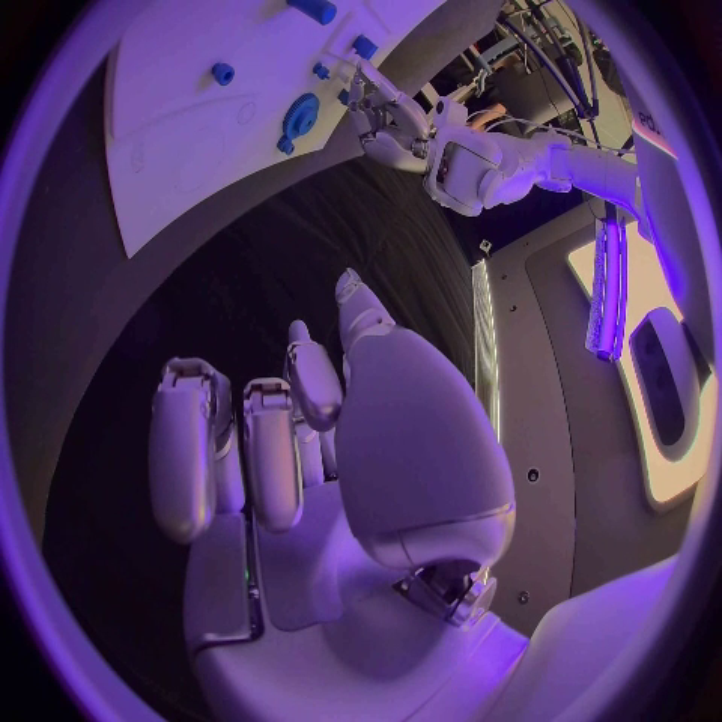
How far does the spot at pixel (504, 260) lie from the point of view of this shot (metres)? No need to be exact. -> Maybe 2.25 metres.
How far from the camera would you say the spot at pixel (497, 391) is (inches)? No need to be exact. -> I'd estimate 60 inches.
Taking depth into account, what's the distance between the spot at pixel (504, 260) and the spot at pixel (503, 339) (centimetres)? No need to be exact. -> It's about 121 centimetres.
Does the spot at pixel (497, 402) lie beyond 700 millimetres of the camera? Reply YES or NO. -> YES
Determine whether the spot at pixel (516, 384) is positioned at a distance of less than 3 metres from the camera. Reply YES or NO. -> YES
